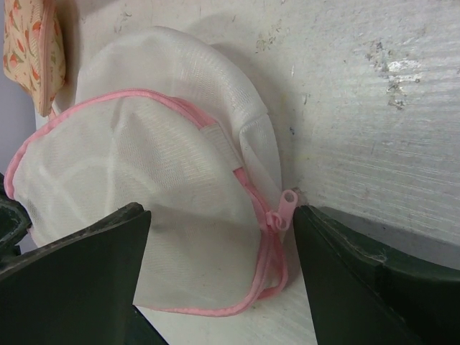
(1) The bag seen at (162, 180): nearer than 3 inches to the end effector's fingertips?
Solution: yes
